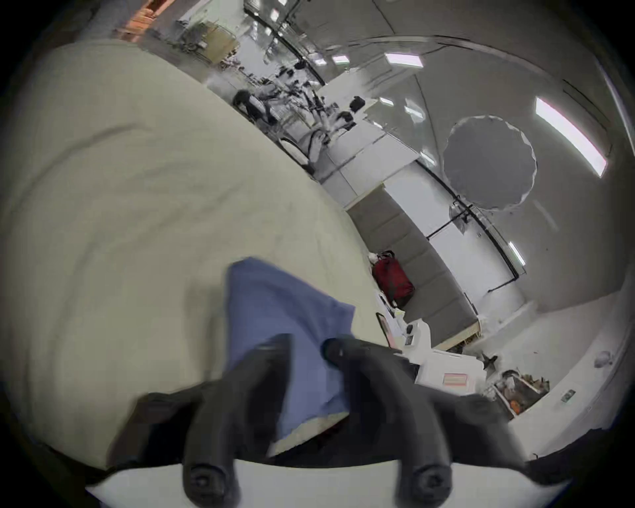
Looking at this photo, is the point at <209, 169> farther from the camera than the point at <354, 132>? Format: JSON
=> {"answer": false}
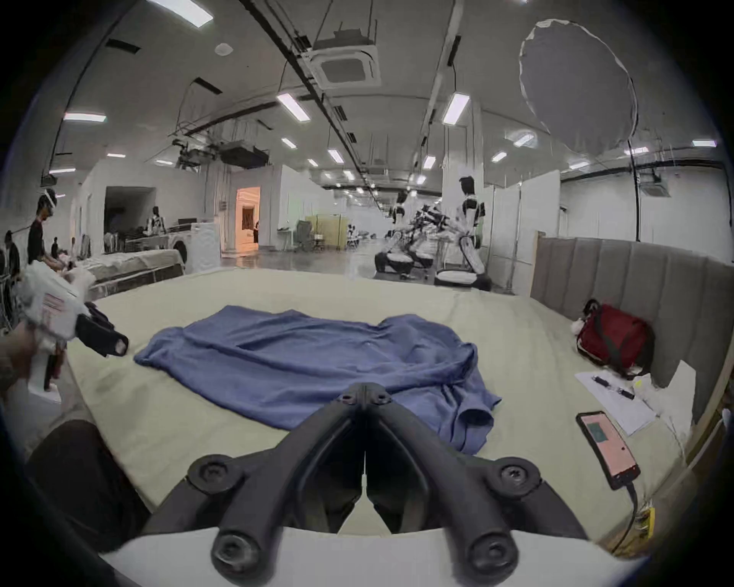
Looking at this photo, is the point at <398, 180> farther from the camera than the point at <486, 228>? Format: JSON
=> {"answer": true}
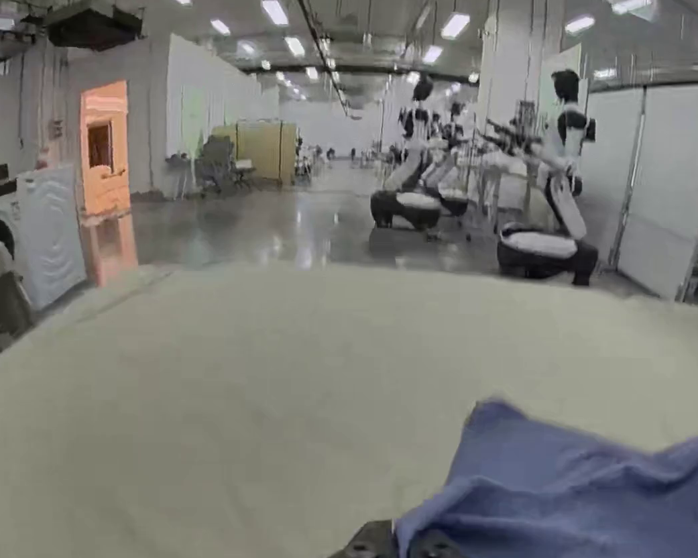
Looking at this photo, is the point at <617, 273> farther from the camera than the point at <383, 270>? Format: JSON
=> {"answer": true}
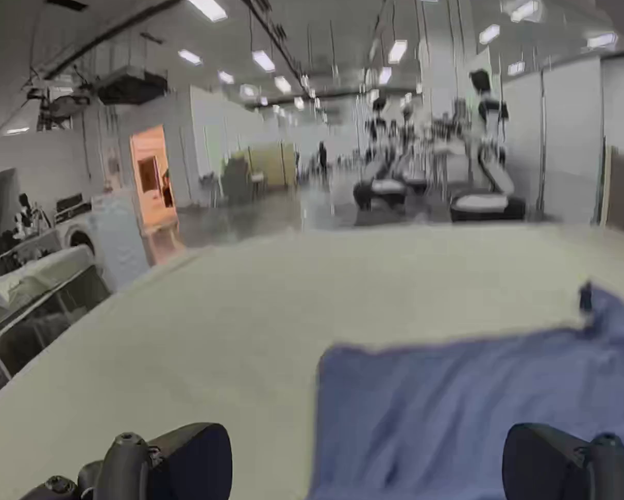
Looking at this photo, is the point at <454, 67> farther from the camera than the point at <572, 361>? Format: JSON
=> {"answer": true}
